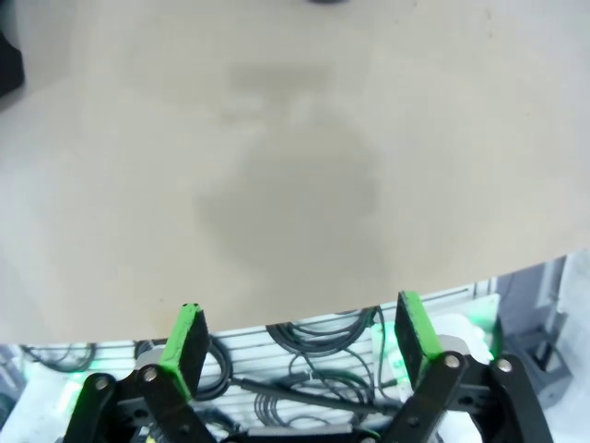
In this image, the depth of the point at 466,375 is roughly 8.6cm.
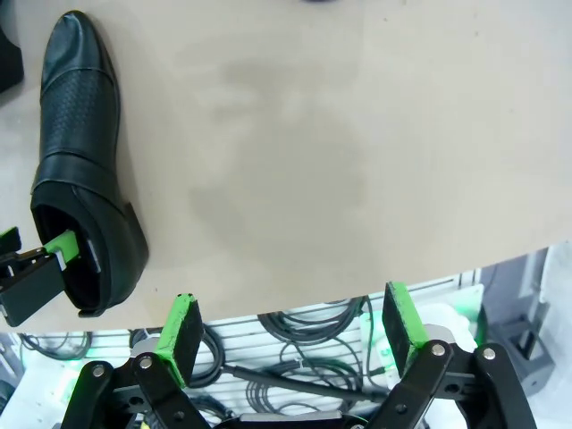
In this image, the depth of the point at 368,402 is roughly 62.2cm.
